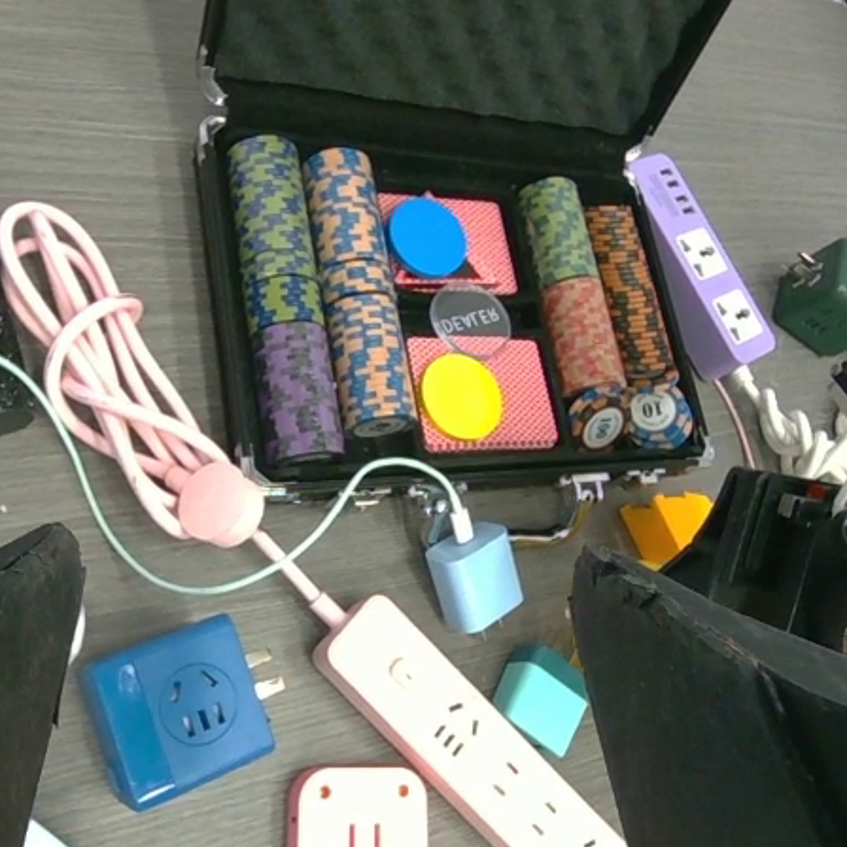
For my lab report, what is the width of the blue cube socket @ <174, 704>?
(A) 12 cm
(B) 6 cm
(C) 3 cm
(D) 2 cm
B

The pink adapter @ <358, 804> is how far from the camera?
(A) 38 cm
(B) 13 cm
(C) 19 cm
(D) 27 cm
A

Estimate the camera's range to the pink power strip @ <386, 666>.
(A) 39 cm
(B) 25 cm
A

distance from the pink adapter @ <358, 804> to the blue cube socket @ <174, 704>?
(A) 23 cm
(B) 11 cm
B

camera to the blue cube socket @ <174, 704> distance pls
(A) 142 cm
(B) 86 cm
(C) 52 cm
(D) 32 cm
D

